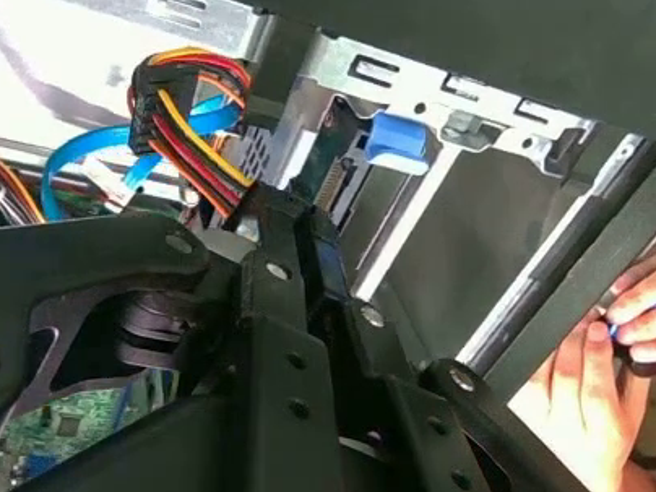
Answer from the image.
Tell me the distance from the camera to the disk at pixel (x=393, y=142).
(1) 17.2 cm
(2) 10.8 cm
(1)
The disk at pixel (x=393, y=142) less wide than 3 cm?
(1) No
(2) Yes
(2)
